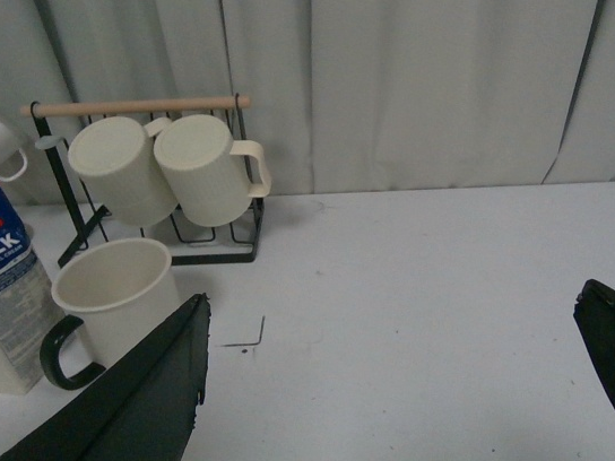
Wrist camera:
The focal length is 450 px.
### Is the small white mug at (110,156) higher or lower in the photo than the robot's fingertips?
In the photo, the small white mug at (110,156) appears higher than the robot's fingertips.

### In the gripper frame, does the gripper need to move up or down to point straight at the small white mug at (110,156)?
It's down.

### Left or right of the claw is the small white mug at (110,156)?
That's left.

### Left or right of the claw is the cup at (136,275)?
That's left.

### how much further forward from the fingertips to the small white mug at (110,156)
Roughly 30.9 cm.

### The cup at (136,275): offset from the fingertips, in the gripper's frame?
It's 20.2 cm to the left, 21.0 cm down and 25.6 cm forward in the gripper's frame.

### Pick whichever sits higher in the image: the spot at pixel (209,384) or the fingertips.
The fingertips are higher in the image.

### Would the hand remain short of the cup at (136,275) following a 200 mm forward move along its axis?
yes

